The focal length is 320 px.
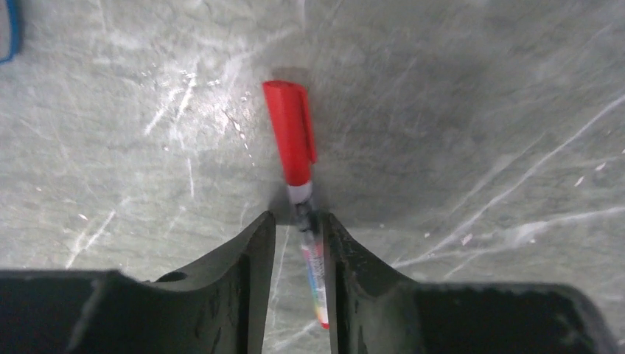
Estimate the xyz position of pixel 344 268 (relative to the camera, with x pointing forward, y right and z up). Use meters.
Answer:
(0.083, 0.009, -0.023)

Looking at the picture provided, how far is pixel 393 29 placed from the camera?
10.7 centimetres

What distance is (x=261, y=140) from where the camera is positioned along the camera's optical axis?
5.13 inches

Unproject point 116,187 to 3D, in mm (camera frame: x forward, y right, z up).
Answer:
(146, -91, -4)

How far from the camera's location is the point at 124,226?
0.520 ft

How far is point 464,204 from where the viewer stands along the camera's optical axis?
143 millimetres

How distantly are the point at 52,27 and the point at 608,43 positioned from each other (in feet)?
0.627

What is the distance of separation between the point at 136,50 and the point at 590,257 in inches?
8.84

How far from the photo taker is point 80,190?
0.485 ft

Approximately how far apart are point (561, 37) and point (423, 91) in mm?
47

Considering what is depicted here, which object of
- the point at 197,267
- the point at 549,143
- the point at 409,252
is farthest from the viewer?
the point at 409,252

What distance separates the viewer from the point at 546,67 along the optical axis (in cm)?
11.1

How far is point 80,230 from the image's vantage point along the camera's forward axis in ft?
0.531

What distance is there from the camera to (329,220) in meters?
0.128

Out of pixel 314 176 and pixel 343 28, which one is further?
pixel 314 176

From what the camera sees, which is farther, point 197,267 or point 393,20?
point 393,20

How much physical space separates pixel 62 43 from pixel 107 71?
0.016 m
